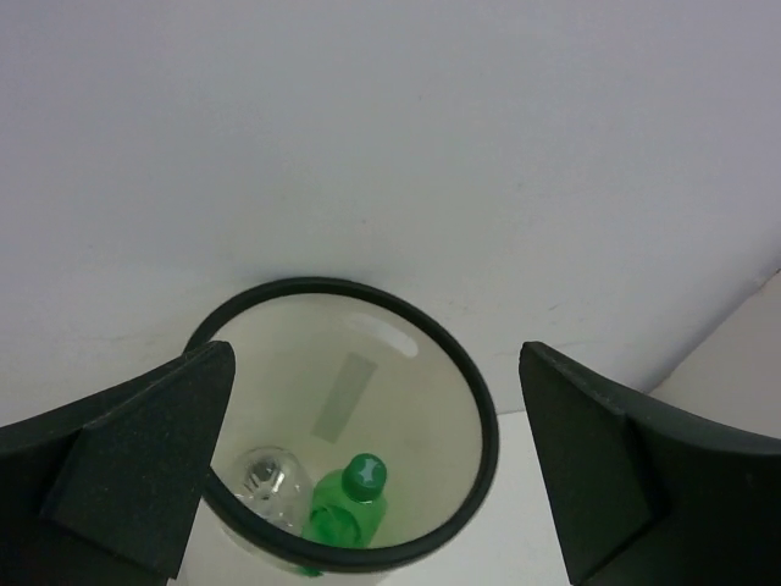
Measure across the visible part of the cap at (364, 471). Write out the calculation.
Real span ≈ 3.2 cm
Opposite edges: (364, 453), (364, 501)
Span in the image = 501 - 453 = 48 px
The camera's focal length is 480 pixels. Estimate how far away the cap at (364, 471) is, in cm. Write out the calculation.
Distance from the camera = focal length × real span / span in the image = 480 × 3.2 / 48 = 32.0 cm
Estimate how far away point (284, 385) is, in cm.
37.9
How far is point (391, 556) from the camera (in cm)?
22.8
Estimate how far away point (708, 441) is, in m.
0.070
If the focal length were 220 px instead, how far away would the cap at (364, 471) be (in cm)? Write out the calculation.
Distance from the camera = focal length × real span / span in the image = 220 × 3.2 / 48 = 14.7 cm
